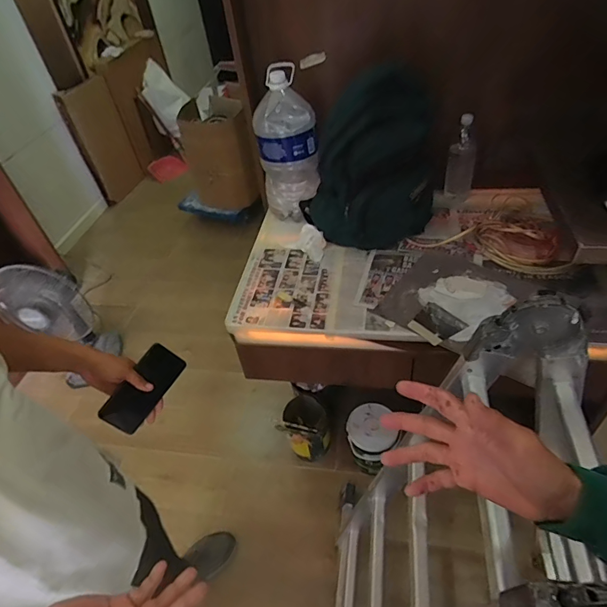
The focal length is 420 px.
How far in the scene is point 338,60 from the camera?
3.645 feet

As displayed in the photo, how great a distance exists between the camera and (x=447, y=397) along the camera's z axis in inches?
16.12

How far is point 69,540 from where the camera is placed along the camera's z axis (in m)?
0.608

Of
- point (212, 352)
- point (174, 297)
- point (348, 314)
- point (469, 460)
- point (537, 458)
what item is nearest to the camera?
point (537, 458)

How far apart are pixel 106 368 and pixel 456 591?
3.844 feet

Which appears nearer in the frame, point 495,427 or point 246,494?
point 495,427

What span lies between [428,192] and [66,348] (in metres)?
1.016

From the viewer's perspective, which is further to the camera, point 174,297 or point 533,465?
point 174,297

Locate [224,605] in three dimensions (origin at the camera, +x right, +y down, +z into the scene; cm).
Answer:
(-23.0, 87.7, 123.0)

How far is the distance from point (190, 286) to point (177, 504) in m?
1.235

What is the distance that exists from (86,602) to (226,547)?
41.85 inches

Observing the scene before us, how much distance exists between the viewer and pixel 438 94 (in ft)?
3.514

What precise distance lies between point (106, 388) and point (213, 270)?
5.811 feet

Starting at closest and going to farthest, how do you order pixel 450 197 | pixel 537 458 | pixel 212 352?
pixel 537 458 < pixel 450 197 < pixel 212 352

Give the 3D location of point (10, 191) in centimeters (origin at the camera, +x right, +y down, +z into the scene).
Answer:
(-142.6, -54.4, 205.8)

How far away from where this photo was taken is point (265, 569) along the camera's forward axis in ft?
4.435

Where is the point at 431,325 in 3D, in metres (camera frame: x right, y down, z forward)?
(0.294, 0.049, 0.968)

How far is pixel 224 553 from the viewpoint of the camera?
138.1 cm

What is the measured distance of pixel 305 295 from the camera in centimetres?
107.9

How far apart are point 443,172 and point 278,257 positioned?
56.2cm

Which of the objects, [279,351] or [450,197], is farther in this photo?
[450,197]

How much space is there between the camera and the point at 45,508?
0.572m

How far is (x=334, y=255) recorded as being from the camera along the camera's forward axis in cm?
116.8
